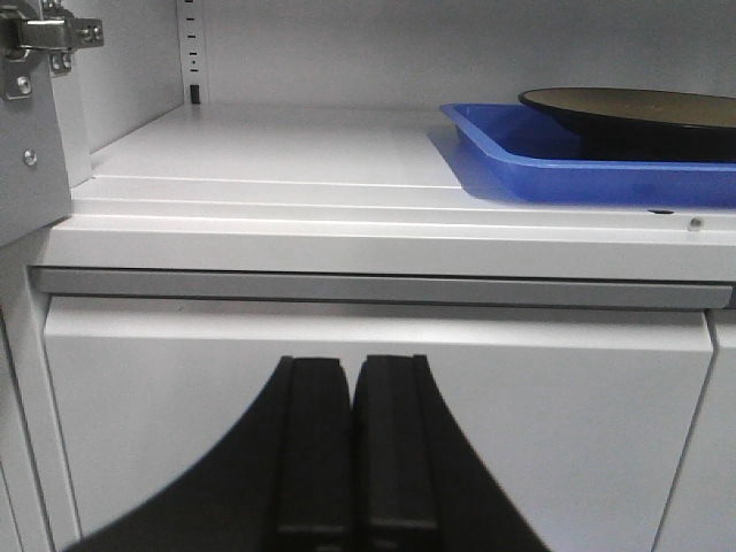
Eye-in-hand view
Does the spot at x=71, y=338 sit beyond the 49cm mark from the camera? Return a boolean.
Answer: false
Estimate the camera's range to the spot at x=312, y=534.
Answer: 6.9cm
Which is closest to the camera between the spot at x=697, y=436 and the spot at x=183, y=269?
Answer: the spot at x=183, y=269
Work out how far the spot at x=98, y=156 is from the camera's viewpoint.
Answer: 45.5cm
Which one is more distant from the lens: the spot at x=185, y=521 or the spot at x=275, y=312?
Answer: the spot at x=275, y=312
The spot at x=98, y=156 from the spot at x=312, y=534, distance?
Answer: 44.7cm
